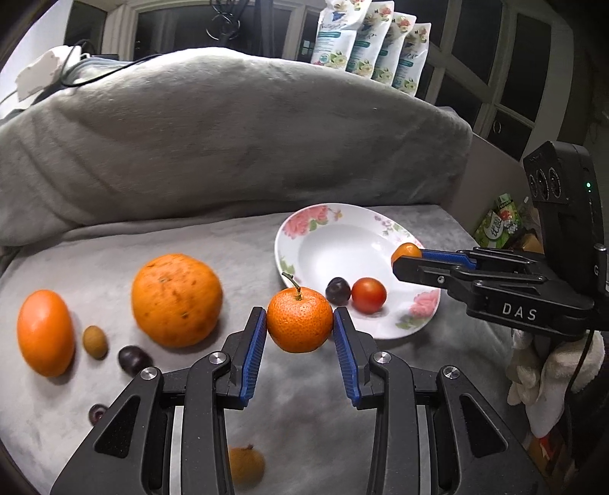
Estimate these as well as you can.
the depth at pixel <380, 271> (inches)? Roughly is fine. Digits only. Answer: 10
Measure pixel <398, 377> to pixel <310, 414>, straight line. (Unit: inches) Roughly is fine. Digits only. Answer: 4
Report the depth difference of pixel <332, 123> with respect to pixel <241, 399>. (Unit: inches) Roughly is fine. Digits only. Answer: 7
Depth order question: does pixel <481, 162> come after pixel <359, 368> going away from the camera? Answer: yes
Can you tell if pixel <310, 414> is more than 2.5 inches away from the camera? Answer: yes
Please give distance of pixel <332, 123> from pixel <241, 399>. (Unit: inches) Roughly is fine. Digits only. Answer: 11
